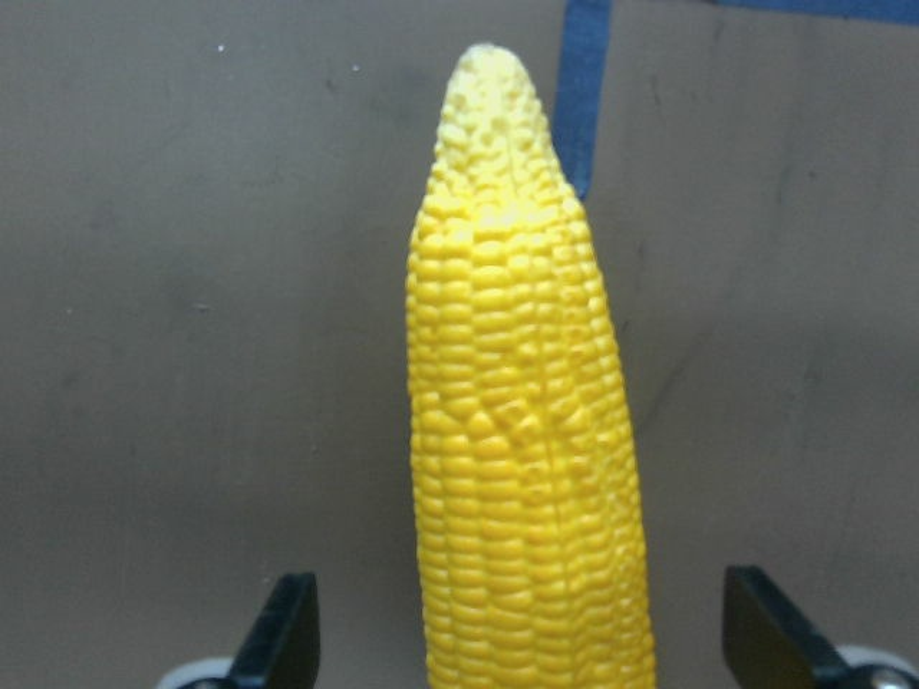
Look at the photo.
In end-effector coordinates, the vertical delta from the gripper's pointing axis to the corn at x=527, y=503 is 32 mm up.
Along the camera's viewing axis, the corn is 125 mm out.
